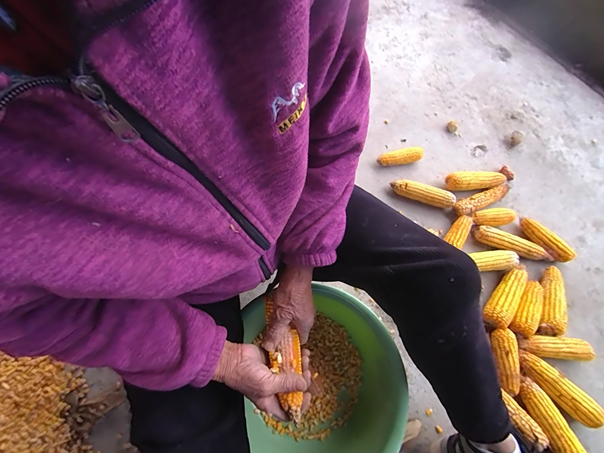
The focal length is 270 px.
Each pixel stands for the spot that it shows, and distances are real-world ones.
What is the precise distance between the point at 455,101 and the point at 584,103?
0.452 metres

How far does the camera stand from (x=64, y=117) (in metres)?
0.120

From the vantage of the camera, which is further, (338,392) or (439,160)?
(439,160)

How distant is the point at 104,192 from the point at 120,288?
2.65 inches

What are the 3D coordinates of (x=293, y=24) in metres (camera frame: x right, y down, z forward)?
(-0.005, -0.105, 0.139)

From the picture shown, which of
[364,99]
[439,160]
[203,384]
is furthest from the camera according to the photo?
[439,160]

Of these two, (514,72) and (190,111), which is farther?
(514,72)

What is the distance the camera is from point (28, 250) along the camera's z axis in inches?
5.76

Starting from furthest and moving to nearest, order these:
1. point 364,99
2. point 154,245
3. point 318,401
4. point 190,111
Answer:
point 318,401 → point 364,99 → point 154,245 → point 190,111

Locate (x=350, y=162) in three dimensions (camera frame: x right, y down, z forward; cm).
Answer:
(5.9, -7.9, 32.8)

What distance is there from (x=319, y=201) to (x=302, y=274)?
113mm

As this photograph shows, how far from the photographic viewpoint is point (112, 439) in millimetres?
541

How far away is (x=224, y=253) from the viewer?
0.803 feet

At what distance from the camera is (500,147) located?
32.97 inches

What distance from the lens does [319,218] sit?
1.178 ft

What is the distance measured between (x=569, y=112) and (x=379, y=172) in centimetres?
71.8

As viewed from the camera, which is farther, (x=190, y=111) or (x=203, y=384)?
(x=203, y=384)

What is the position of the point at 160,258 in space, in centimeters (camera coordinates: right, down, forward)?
(-10.9, 2.5, 20.5)

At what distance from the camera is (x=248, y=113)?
18.1 centimetres

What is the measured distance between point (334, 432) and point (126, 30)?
0.682 meters

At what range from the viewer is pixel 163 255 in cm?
20.7

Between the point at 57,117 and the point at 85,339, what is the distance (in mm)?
271

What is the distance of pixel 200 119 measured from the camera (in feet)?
0.528
